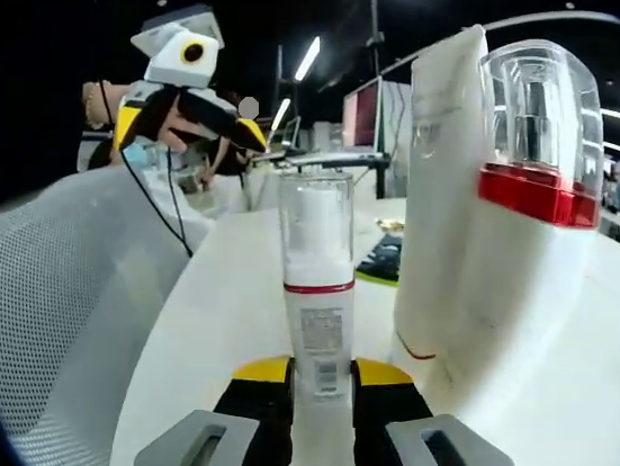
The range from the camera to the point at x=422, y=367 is 9 centimetres.
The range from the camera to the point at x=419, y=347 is 10 centimetres.
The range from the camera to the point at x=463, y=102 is 6 centimetres.
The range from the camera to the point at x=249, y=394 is 7 centimetres.
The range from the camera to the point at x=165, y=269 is 28 centimetres.
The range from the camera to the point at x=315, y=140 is 542 centimetres.
